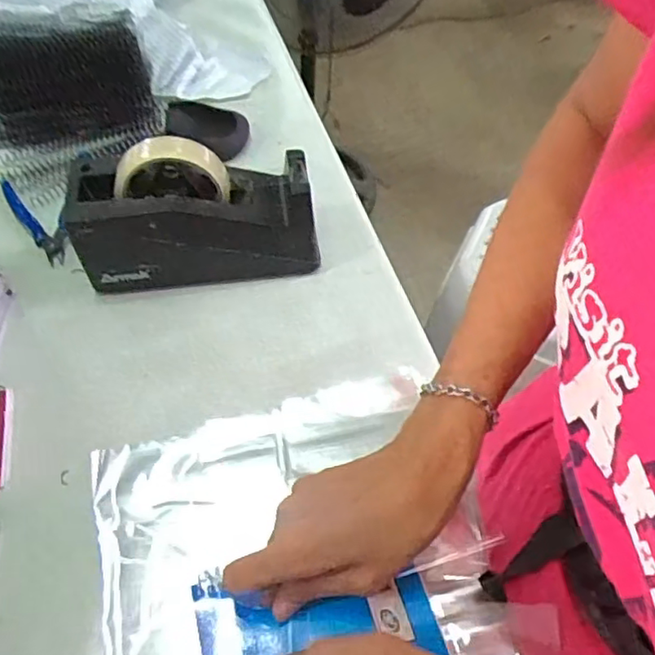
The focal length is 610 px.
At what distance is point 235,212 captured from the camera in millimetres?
493

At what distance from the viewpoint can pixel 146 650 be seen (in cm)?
38.1

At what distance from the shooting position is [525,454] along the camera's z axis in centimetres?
37.1

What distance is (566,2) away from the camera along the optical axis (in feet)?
6.699

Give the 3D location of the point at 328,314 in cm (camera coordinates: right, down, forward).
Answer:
(0.1, -1.2, 53.2)

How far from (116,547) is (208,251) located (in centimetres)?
23.5

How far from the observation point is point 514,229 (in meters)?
0.338

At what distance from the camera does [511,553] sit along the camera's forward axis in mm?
353

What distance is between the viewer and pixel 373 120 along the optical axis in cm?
170.0

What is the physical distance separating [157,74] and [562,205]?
1.713ft

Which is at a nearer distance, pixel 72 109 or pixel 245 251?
pixel 245 251

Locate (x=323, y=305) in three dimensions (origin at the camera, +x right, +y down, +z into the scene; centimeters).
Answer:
(-0.4, -2.0, 53.6)

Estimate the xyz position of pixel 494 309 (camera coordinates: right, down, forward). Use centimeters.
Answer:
(9.0, -1.0, 32.9)

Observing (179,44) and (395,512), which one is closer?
(395,512)

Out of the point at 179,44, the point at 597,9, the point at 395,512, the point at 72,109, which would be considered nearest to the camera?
the point at 395,512

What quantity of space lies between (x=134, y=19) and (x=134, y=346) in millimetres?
415

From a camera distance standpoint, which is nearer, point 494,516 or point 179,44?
point 494,516

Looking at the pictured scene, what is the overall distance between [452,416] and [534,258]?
96 millimetres

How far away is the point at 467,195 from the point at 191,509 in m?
1.391

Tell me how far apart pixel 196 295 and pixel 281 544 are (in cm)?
27.3

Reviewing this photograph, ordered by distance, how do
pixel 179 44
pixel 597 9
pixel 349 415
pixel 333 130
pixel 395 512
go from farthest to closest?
1. pixel 597 9
2. pixel 333 130
3. pixel 179 44
4. pixel 349 415
5. pixel 395 512

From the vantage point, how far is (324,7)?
114.5 cm

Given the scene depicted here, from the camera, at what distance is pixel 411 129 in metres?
1.723
